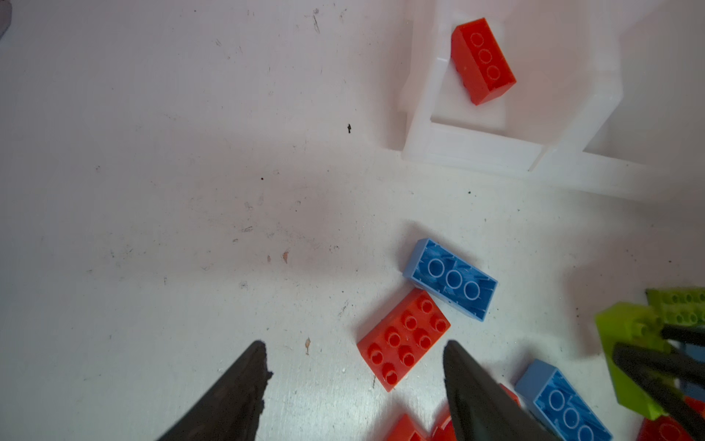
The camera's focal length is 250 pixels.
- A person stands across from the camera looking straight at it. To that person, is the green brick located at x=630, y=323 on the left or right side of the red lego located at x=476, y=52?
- Left
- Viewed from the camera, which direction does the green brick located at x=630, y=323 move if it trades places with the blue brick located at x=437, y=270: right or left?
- Left
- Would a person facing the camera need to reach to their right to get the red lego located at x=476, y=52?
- No
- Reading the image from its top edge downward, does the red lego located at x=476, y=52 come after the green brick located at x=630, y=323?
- No
